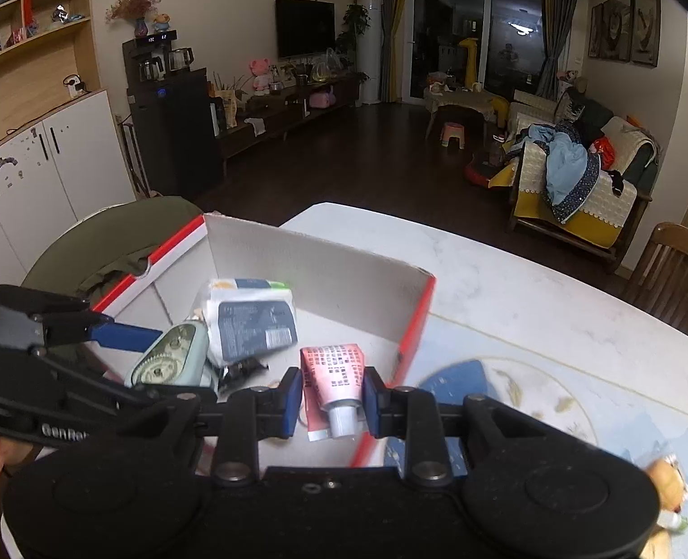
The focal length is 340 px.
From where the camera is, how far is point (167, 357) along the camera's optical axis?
18.2cm

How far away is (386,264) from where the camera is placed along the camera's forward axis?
1.040ft

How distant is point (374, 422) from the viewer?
0.335ft

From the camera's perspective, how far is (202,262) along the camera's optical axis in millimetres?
406

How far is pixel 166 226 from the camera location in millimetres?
612

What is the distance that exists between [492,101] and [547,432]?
160.41 inches

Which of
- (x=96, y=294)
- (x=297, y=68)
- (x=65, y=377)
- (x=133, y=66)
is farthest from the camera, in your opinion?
(x=297, y=68)

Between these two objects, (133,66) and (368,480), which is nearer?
(368,480)

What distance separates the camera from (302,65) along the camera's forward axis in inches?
120.92

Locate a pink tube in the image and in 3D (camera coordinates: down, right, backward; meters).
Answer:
(336,380), at (0.041, -0.003, -0.132)

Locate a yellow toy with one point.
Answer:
(664, 480)

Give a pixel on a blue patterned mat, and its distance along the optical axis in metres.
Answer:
(520, 394), 0.321 metres

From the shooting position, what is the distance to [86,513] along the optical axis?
0.032 meters

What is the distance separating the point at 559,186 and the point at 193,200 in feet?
7.382

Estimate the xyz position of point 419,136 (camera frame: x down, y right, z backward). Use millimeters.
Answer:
(-1450, 763, -3127)

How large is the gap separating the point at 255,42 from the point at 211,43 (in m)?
0.537

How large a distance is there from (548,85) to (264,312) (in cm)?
474.2

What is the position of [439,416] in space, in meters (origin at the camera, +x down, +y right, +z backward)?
(0.035, 0.025, -0.080)

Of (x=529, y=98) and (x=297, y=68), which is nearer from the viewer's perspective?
(x=297, y=68)

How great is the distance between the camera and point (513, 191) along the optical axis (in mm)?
1725
